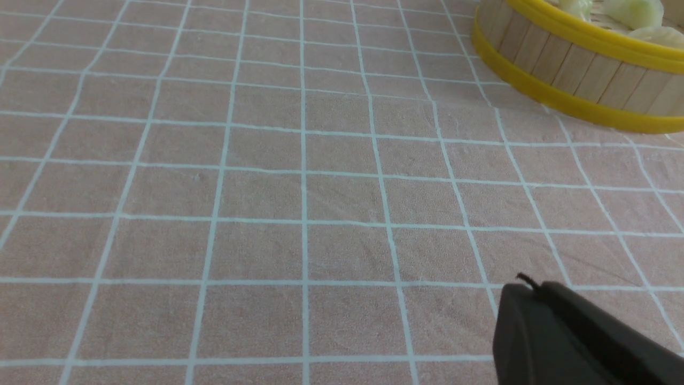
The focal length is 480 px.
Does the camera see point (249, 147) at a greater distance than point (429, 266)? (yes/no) Yes.
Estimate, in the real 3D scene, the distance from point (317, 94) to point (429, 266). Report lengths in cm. 15.9
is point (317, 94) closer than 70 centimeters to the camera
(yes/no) Yes.
